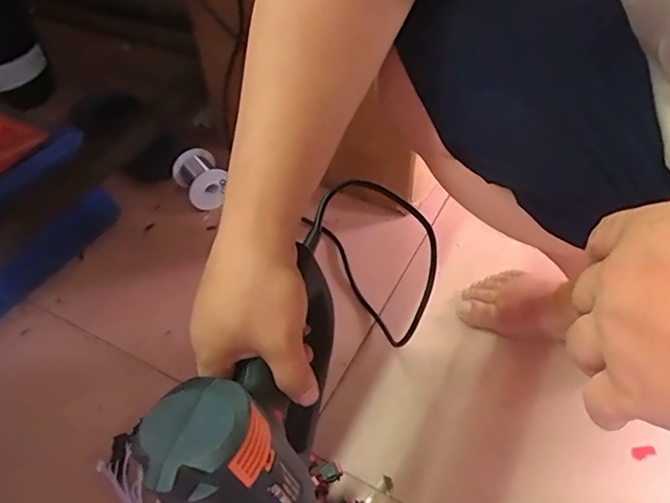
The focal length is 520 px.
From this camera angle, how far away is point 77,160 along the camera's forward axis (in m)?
0.672

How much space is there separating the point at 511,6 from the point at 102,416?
0.592 metres

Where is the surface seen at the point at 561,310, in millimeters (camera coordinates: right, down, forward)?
(242, 63, 560)

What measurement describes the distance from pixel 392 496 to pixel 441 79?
37.2cm

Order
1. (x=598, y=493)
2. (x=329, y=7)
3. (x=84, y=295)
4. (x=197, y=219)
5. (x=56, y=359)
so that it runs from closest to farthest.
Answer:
(x=329, y=7), (x=598, y=493), (x=56, y=359), (x=84, y=295), (x=197, y=219)

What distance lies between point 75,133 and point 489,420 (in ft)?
1.974

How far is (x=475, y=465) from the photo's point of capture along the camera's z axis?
0.510 meters

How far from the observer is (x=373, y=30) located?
1.081 feet

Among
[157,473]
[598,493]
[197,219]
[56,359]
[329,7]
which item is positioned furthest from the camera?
[197,219]

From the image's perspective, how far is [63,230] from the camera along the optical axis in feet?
2.224

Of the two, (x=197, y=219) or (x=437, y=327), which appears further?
(x=197, y=219)

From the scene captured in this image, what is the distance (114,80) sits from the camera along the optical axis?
44.54 inches

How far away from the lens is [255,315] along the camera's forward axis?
30.7cm

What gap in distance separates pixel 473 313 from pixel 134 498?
0.403 meters

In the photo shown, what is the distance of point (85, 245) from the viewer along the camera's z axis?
0.718 metres

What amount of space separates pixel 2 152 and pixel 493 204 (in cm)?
54.9

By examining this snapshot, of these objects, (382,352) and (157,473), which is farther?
(382,352)

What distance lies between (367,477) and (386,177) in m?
0.356

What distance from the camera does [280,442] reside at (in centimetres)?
33.5

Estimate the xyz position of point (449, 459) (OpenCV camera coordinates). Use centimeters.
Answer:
(11.2, 20.3, 51.2)

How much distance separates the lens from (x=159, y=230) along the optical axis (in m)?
0.749

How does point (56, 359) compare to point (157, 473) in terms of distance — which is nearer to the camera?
point (157, 473)

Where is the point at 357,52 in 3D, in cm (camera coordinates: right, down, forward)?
(1.4, -12.5, 32.8)
